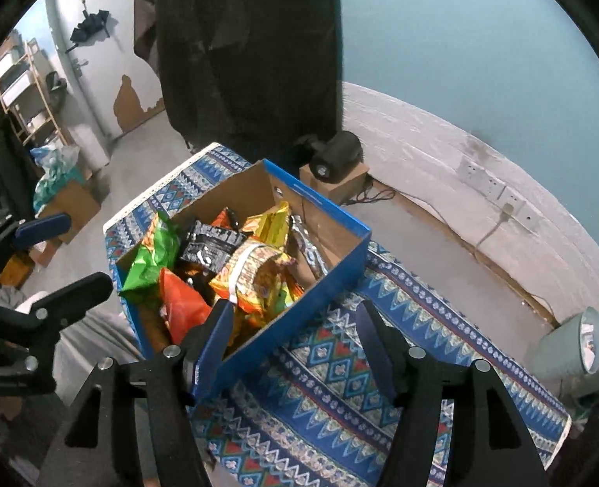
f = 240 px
Depth to the spot at (198, 248), please.
[1] 23.9 in [2] 100.2 in [3] 11.7 in [4] 49.0 in
3
Determine the distance from the spot at (132, 346) to the spot at (142, 347).
[1] 22.0 in [2] 48.4 in [3] 10.0 in [4] 106.5 in
1
Find the depth of the spot at (142, 347).
[1] 14.1 in [2] 4.9 in [3] 8.3 in [4] 2.9 in
3
How far off is the spot at (187, 154) from whoever took this picture?
[1] 111.1 in [2] 50.7 in
2
